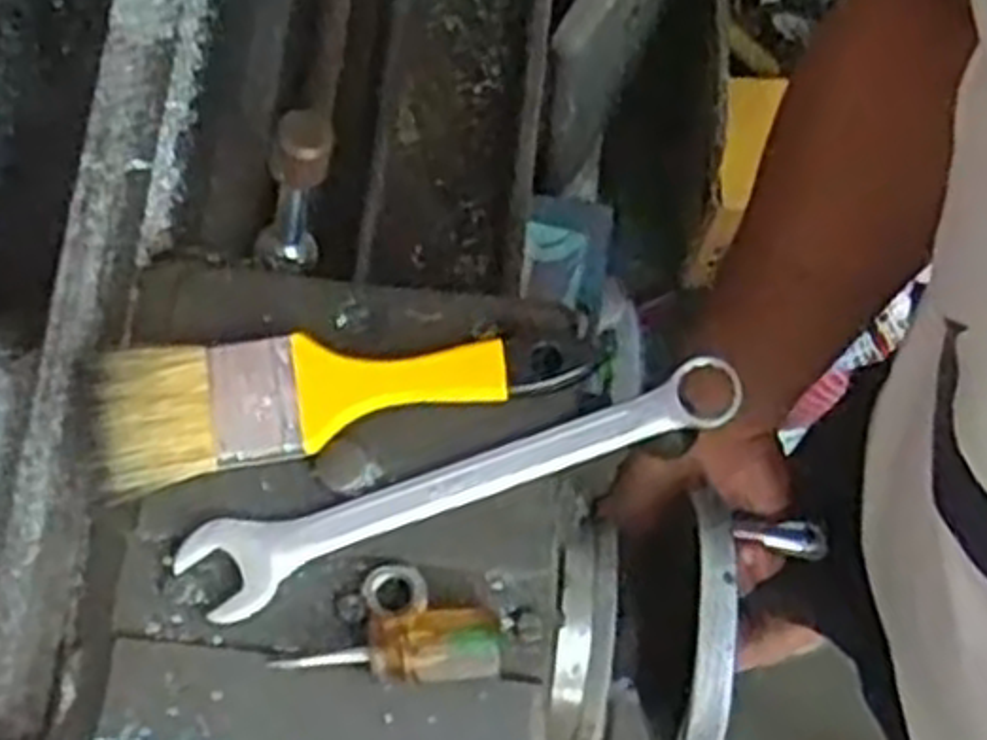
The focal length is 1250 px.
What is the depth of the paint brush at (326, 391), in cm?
48.2
